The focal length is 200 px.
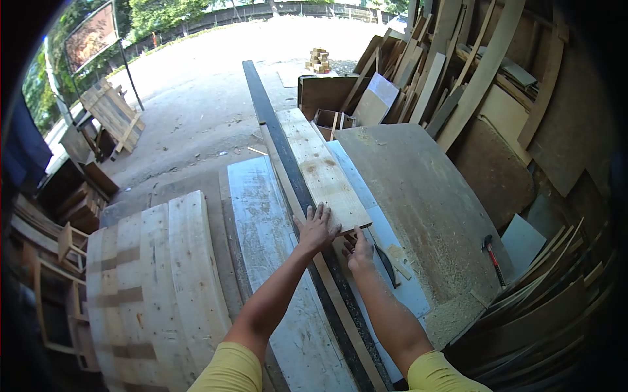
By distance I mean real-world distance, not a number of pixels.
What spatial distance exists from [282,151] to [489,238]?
0.992 metres

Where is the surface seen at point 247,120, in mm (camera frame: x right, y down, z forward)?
(-770, -920, 2177)

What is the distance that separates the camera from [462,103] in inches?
40.65

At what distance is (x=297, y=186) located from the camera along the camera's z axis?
2.291 feet

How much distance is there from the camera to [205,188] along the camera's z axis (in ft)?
2.238

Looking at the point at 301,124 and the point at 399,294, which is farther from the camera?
the point at 301,124

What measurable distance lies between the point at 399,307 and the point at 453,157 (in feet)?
4.151

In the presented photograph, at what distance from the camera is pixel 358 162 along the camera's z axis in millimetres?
816

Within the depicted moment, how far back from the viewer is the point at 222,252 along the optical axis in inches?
22.32

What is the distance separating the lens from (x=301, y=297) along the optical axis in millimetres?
522

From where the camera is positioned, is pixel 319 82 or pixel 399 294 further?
pixel 319 82

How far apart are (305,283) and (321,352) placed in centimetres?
21.2

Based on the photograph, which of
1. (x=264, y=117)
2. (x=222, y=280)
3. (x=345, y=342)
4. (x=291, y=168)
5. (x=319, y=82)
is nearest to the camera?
(x=345, y=342)

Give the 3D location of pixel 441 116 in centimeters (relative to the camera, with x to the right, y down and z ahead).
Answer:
(90.7, -59.0, 115.4)

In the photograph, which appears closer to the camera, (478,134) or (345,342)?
(345,342)

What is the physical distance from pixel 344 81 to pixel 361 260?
1748 millimetres

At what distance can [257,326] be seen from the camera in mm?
301

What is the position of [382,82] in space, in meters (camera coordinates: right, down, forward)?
(0.581, -0.989, 1.451)

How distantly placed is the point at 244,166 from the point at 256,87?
674mm

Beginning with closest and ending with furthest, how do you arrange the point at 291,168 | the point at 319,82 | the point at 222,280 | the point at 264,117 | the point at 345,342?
the point at 345,342 → the point at 222,280 → the point at 291,168 → the point at 264,117 → the point at 319,82

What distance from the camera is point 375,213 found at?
0.690 metres

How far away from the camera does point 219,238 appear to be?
588mm

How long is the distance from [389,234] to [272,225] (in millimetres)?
390
